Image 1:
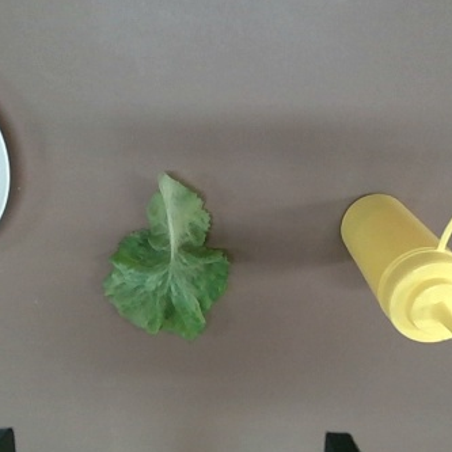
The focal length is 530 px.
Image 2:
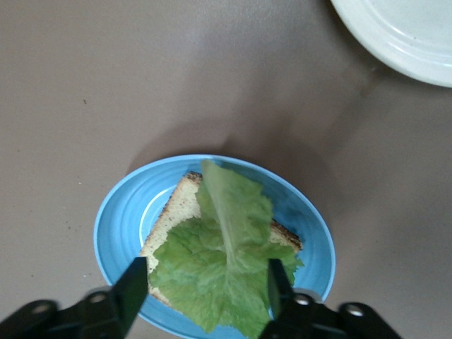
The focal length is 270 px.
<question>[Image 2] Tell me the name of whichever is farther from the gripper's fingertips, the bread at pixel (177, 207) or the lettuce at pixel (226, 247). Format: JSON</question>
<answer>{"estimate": "bread"}</answer>
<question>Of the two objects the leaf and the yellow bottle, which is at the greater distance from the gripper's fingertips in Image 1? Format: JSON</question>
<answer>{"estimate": "leaf"}</answer>
